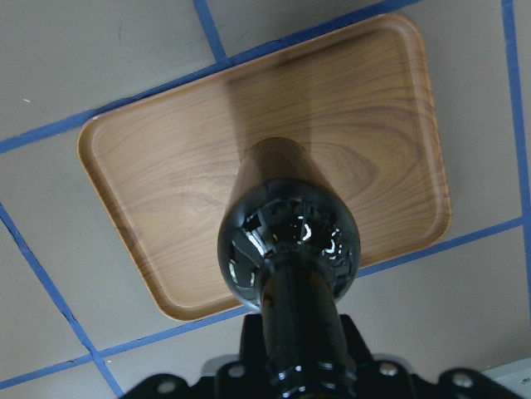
wrist cam: the bottle at pixel column 287, row 240 above or below the jaws' center line, how far
a: 3.8 centimetres down
b: 3.8 centimetres up
b

wrist cam: the tray at pixel column 166, row 191 above or below the jaws' center line, how far
a: 4.5 centimetres up
b: 4.5 centimetres down
a

lateral offset of the tray at pixel column 166, row 191 from the gripper fingers?
a: 10.7 centimetres to the left
b: 10.7 centimetres to the right
a

For alignment with the bottle at pixel column 287, row 240, what lateral step should the arm take?
0.3 centimetres to the left.

How much further along its pointing direction must the tool tip go to reach the level of the bottle at pixel column 287, row 240?
1.7 centimetres.

Tell me the along-axis distance from the gripper's tips to the tray at pixel column 166, row 191.
a: 4.8 centimetres
b: 2.3 centimetres
c: 20.2 centimetres
d: 9.8 centimetres
c

